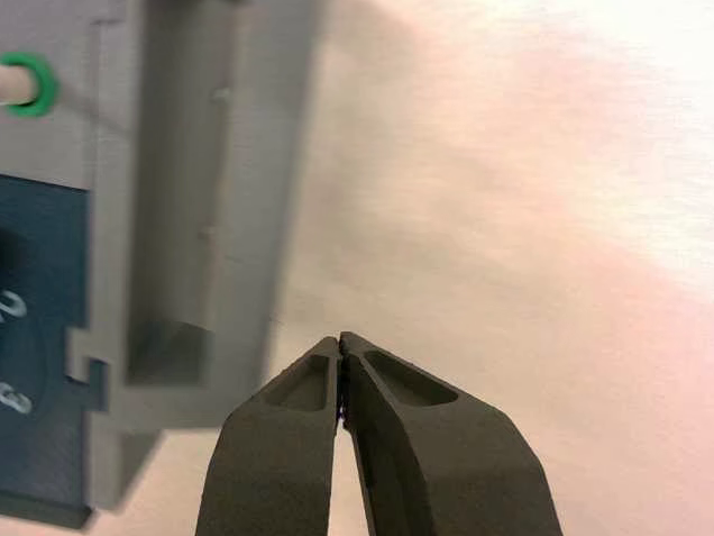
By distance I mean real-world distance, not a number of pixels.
The point at x=406, y=345 is how far from the point at x=650, y=412? Answer: 4.6 inches
Which of the point at x=650, y=412 or the point at x=466, y=115 is the shorter distance from the camera? Answer: the point at x=466, y=115
What's the spatial distance between the point at x=451, y=257 and the point at x=706, y=408? Answer: 5.5 inches
Looking at this photo, what's the depth of the point at x=706, y=408? Answer: 9.1 inches
